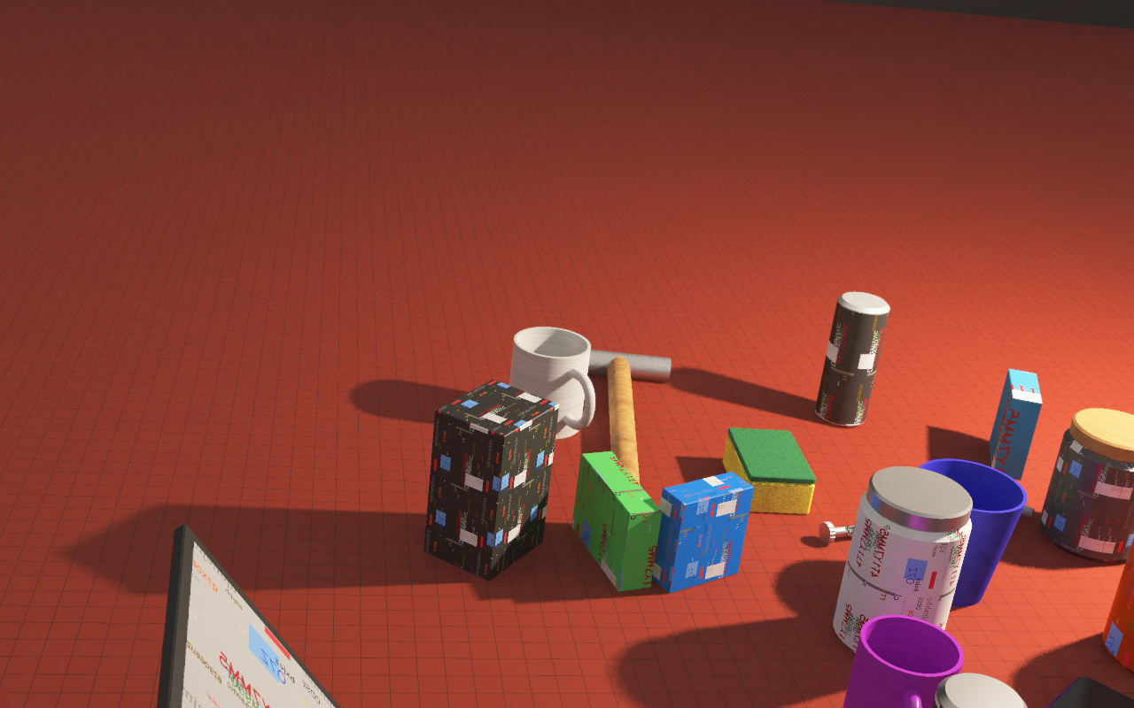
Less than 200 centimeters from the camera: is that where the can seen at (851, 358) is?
yes
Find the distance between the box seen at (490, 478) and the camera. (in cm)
106.2 centimeters
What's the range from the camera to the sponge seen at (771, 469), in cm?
124.2 centimeters
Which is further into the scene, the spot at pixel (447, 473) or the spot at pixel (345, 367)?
the spot at pixel (345, 367)
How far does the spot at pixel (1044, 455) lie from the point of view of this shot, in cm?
142.3 centimeters
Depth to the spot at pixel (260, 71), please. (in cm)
256.7 centimeters
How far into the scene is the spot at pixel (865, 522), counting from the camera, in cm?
102.6 centimeters
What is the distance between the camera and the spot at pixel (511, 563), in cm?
111.8 centimeters
